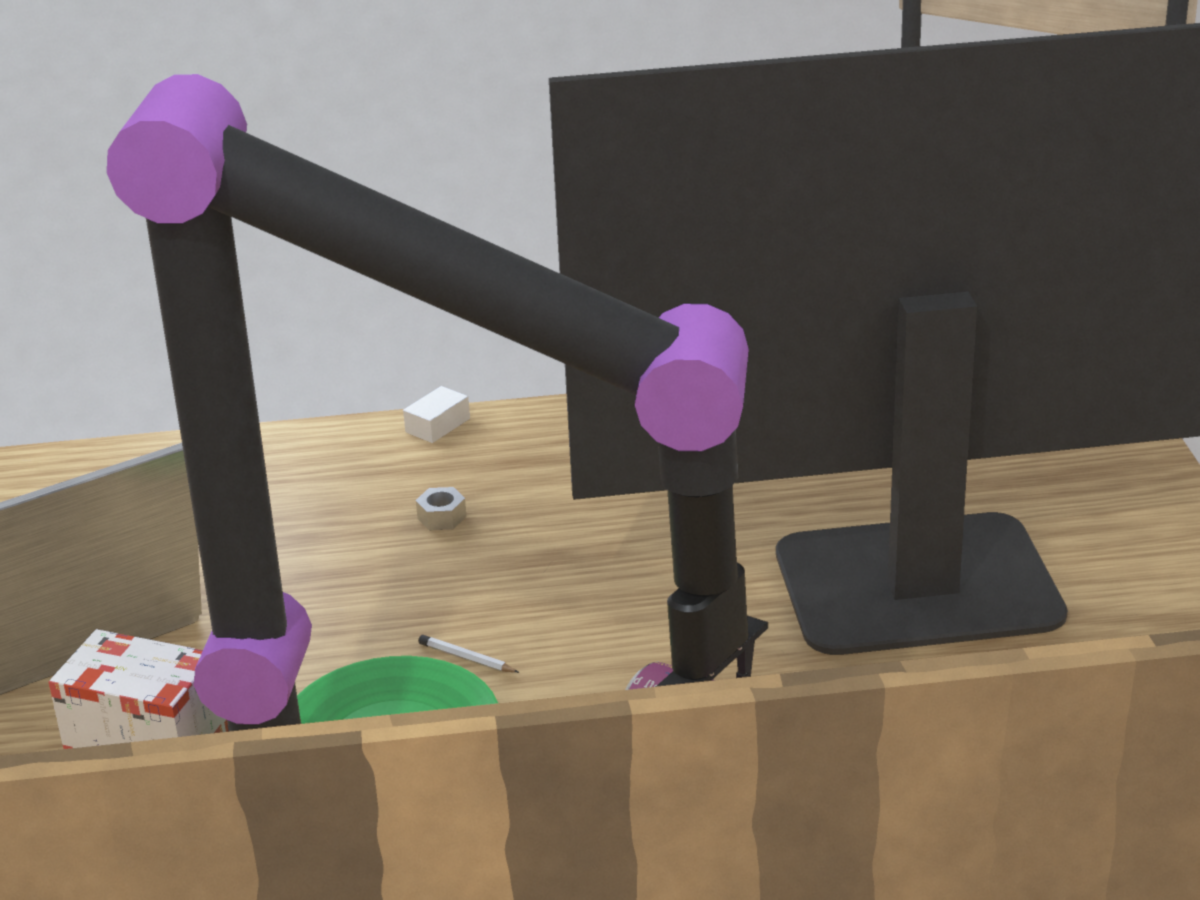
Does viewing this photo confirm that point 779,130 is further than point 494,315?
Yes

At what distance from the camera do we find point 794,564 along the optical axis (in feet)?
5.845

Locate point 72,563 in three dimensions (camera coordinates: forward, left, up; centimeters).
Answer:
(163.2, 41.3, -8.9)

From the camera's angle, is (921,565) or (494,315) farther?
(921,565)

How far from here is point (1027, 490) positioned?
1.882 m

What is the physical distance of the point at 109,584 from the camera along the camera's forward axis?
1.671 m

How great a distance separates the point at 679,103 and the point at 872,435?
1.098 ft

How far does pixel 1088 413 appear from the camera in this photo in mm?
1691

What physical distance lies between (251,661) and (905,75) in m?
0.628

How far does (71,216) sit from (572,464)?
249.6 centimetres

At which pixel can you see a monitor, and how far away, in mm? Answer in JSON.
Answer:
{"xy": [902, 288], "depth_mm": 1609}

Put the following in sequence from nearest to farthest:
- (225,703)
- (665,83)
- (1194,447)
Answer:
(225,703) → (665,83) → (1194,447)

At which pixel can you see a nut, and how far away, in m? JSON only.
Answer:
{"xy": [441, 508], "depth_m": 1.859}

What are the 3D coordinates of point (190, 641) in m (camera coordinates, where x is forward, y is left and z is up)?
(1.740, 0.342, -0.160)

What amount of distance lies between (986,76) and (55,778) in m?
0.864

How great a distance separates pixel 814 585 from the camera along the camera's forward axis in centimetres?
175.4

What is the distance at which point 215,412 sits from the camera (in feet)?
4.189

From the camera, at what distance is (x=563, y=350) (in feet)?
4.066

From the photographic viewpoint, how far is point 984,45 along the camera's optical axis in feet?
4.960
